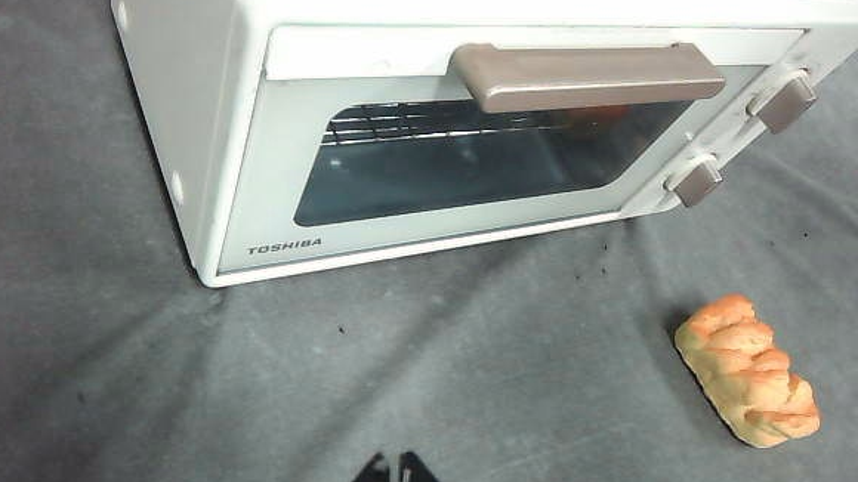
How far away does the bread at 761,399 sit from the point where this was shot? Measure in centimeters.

43.9 cm

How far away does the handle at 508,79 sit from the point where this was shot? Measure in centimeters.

25.4 cm

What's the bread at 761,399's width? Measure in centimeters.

5.6 cm

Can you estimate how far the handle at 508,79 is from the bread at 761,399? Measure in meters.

0.305 m

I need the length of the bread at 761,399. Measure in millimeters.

102 mm

